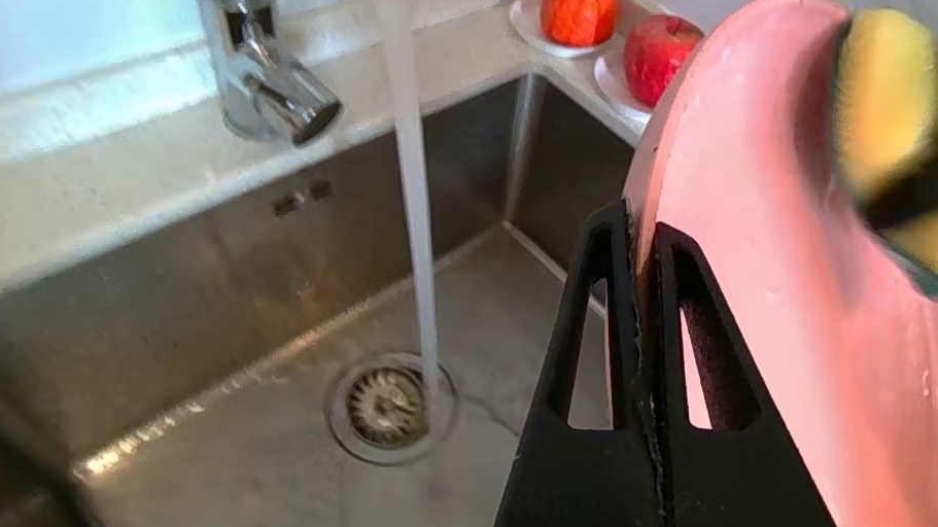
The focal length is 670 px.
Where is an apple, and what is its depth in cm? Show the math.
Position in the image: (665, 37)
Opposite edges: (629, 87), (679, 16)
Span in pixels = sqrt((679 - 629)^2 + (87 - 16)^2) = 87 px
Physical span ≈ 7.5 cm
Distance from the camera = focal length * physical span / span in pixels = 670 * 7.5 / 87 = 57.8 cm
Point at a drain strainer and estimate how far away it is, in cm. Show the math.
Position in the image: (386, 428)
Opposite edges: (375, 358), (410, 462)
Span in pixels = sqrt((410 - 375)^2 + (462 - 358)^2) = 110 px
Physical span ≈ 11.3 cm
Distance from the camera = focal length * physical span / span in pixels = 670 * 11.3 / 110 = 68.8 cm
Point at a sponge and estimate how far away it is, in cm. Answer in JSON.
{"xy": [899, 99], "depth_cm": 18.5}
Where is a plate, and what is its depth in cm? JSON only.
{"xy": [523, 13], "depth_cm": 68.6}
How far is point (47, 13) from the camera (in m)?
0.424
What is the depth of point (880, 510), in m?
0.215
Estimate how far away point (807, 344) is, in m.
0.209
